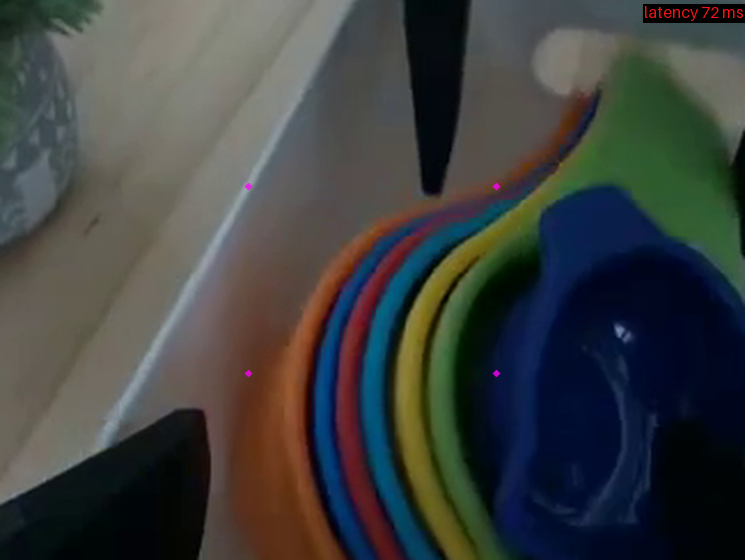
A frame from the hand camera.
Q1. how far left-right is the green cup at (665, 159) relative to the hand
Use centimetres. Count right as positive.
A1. +3.8

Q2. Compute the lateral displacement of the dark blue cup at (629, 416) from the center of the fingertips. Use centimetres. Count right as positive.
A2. +2.6

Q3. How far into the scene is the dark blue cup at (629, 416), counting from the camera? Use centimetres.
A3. 10.9

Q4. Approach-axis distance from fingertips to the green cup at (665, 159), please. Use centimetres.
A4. 3.1

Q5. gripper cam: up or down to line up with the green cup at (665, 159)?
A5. up

